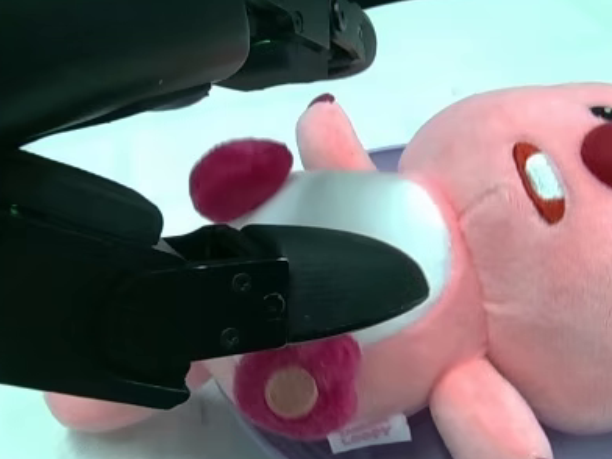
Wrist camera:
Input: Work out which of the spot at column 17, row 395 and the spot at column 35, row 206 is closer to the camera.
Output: spot at column 35, row 206
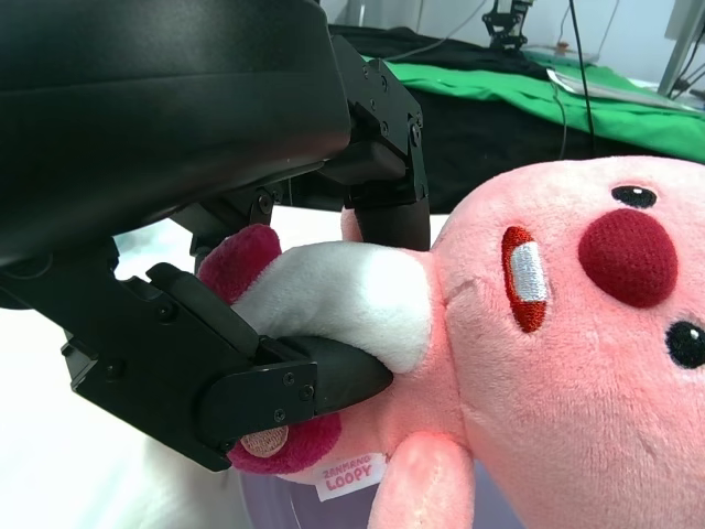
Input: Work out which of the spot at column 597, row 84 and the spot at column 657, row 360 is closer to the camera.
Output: spot at column 657, row 360
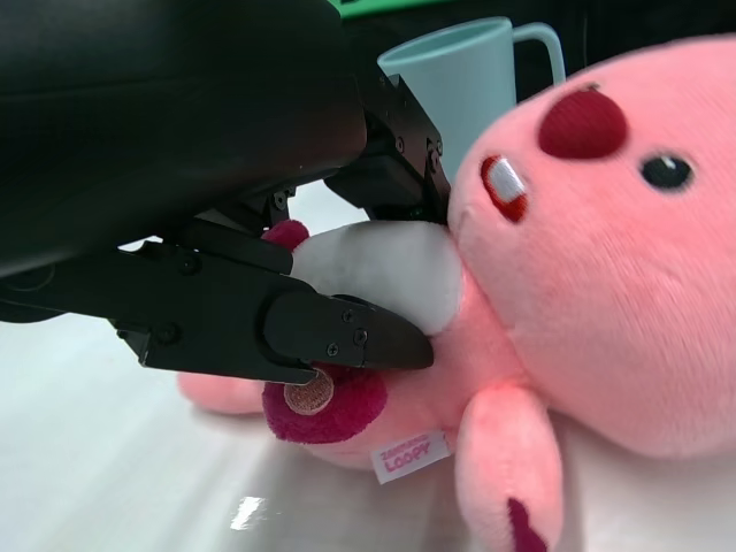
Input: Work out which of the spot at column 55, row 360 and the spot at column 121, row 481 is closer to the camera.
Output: spot at column 121, row 481
